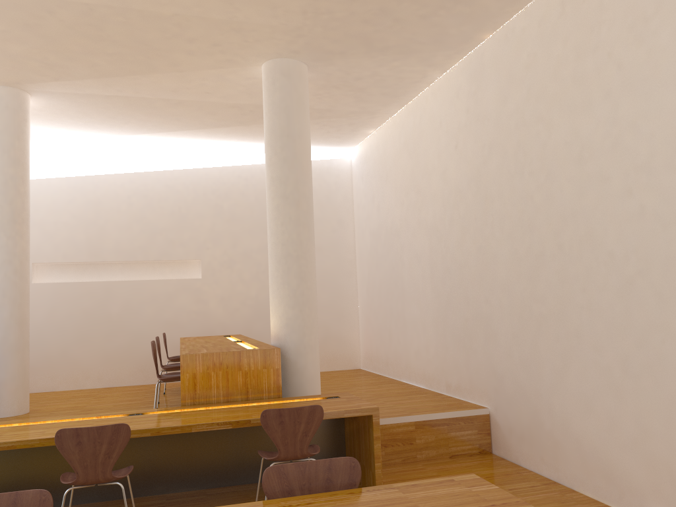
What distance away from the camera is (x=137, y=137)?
764cm

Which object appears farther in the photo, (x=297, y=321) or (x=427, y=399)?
(x=427, y=399)

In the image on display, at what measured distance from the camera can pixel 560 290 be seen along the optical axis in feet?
13.2

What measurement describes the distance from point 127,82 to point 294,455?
4.12 meters

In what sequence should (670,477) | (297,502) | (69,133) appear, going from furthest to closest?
1. (69,133)
2. (670,477)
3. (297,502)

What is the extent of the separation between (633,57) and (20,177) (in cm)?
552

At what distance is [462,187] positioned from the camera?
5378 mm

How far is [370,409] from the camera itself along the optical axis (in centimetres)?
392

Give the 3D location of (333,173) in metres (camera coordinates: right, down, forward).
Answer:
(-0.06, -1.18, 8.69)

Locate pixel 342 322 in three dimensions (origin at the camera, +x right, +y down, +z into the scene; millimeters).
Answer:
(72, 1001, 8496)

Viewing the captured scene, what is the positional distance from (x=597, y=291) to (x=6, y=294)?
526 centimetres

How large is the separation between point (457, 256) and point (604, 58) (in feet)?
7.65

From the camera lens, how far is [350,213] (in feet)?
28.5

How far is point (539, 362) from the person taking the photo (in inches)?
168

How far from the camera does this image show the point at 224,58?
17.3 feet

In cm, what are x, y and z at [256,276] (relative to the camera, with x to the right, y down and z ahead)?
(-115, 33, 824)

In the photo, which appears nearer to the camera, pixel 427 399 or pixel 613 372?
pixel 613 372

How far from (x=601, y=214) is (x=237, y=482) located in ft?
10.4

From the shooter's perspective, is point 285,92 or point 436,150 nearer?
point 285,92

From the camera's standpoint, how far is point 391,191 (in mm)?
7157

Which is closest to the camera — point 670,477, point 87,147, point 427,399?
point 670,477

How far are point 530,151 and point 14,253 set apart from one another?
4897 mm

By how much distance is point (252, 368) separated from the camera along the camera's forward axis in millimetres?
4512
